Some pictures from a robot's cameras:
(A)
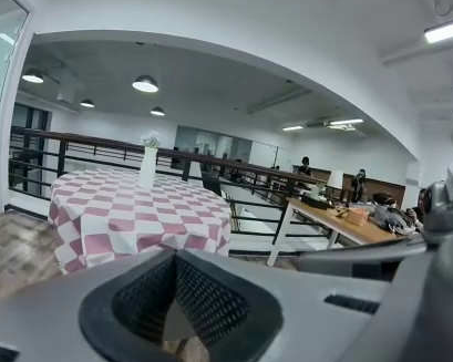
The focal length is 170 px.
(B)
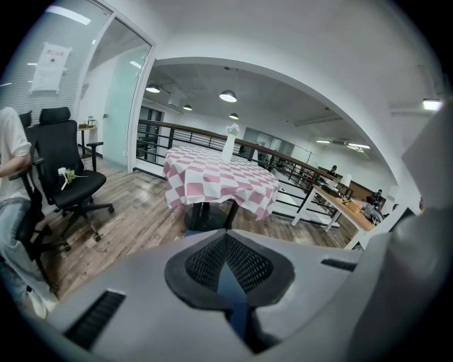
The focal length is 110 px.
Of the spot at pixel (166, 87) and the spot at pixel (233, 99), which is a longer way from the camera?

The spot at pixel (166, 87).

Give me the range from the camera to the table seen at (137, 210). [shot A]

Approximately 0.56 meters.

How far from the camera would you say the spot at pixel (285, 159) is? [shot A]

Approximately 7.33 meters.

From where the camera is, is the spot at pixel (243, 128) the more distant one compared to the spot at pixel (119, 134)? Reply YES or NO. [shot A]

YES.

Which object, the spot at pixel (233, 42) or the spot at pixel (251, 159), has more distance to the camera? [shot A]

The spot at pixel (251, 159).

